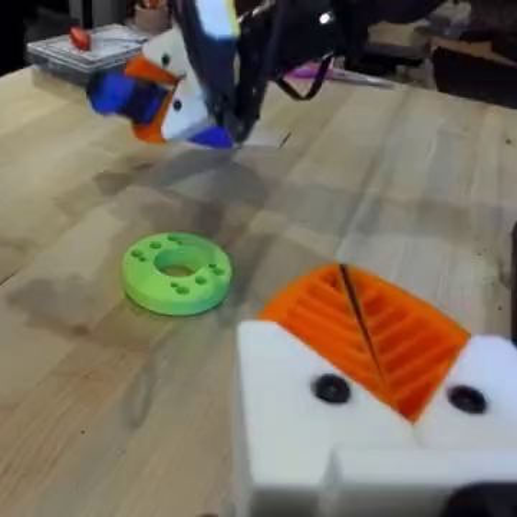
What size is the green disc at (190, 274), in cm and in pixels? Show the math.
Physical span ≈ 8.6 cm
Edge pixels: (122, 274), (231, 274)
Span in the image = 231 - 122 = 109 px
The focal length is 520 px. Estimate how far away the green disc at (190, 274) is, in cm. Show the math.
Depth = focal length * physical span / span in the image = 520 * 8.6 / 109 = 41.0 cm
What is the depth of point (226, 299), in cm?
42.4
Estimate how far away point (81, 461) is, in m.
0.302
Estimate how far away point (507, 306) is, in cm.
45.1
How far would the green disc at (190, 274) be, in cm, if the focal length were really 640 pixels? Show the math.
Depth = focal length * physical span / span in the image = 640 * 8.6 / 109 = 50.5 cm
